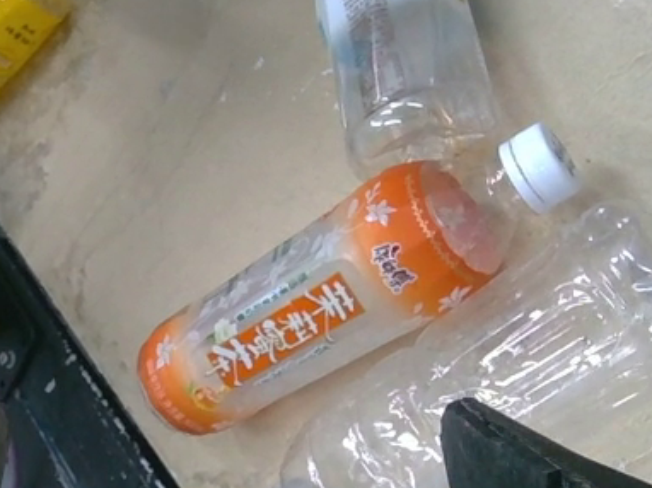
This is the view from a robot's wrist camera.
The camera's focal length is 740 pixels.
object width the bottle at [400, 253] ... 57 millimeters
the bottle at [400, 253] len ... 214 millimeters
